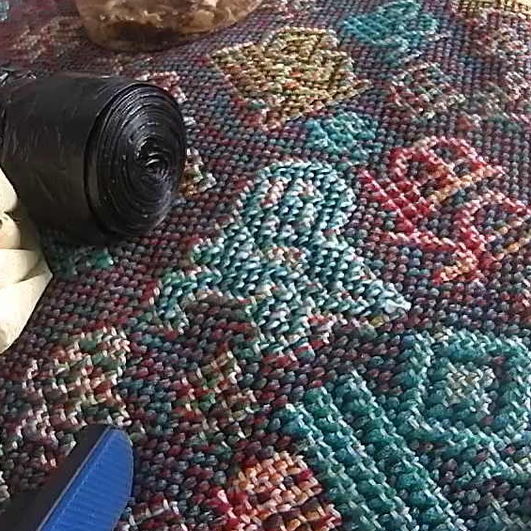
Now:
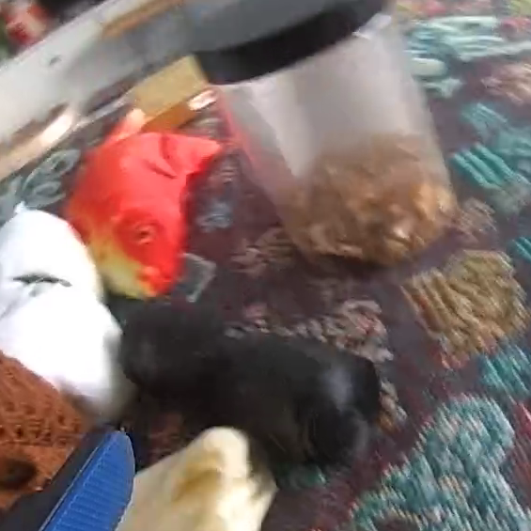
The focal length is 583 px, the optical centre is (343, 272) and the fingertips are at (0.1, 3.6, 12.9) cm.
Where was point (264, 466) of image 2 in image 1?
[35, 252]
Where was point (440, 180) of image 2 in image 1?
out of view
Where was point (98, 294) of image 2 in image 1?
out of view
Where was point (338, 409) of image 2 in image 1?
[140, 152]
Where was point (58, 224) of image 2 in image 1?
out of view
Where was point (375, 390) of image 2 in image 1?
[179, 148]
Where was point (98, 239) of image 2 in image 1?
out of view
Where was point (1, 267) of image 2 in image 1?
out of view
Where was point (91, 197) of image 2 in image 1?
out of view
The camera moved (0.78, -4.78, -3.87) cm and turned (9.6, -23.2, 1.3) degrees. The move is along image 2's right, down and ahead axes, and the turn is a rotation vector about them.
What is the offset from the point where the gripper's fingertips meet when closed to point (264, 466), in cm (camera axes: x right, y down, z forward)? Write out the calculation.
Match in image 1: (35, 252)
Lens distortion: too large to triangulate
Depth by eye: about 18.7 cm
Right of the camera: about -2.6 cm
Down from the camera: about 6.5 cm
From the fingertips = (right, down, depth) - fingertips = (-2.6, 6.5, 18.7) - (0.1, 3.6, 12.9) = (-2.7, 2.9, 5.8) cm
Between the fingers? no
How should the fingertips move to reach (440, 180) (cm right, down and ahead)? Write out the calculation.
Match in image 1: out of view, so can't triangulate
Depth by eye: about 25.8 cm
Right of the camera = (x - centre x) * depth / focal length = (440 - 343) * 25.8 / 583 = 4.3 cm
Down from the camera = (y - centre y) * depth / focal length = (180 - 272) * 25.8 / 583 = -4.1 cm
From the fingertips = (right, down, depth) - fingertips = (4.3, -4.1, 25.8) - (0.1, 3.6, 12.9) = (4.2, -7.7, 12.9) cm
Between the fingers? no
